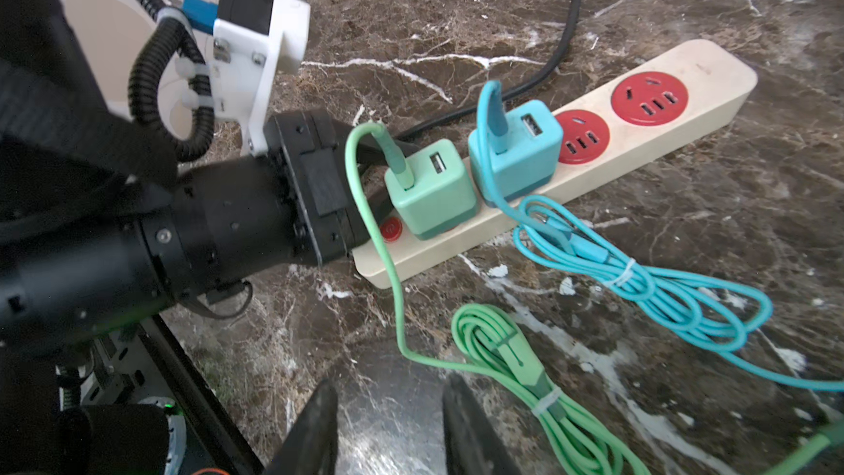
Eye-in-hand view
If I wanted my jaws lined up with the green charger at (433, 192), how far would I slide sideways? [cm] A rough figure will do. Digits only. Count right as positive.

2

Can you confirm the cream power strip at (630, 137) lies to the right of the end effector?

Yes

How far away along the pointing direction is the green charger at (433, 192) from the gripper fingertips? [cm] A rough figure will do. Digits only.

9

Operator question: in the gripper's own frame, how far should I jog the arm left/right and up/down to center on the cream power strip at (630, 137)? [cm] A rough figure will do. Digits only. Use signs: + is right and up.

(14, 4)

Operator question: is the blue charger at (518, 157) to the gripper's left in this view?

No

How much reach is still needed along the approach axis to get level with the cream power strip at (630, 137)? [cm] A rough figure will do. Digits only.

12

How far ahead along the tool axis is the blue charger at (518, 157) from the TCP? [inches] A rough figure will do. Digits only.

3

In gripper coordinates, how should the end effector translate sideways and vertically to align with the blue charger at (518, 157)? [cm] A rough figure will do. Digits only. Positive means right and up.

(6, 4)

